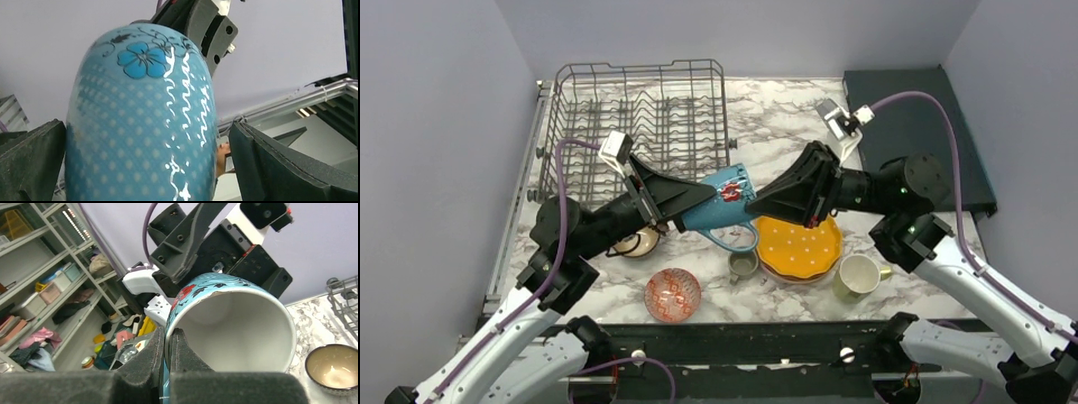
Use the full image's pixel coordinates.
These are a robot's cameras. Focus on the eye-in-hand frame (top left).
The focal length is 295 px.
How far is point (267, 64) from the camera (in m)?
0.834
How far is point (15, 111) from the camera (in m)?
0.810
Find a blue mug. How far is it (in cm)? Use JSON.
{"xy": [139, 148], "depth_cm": 11.0}
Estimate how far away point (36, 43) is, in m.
0.784
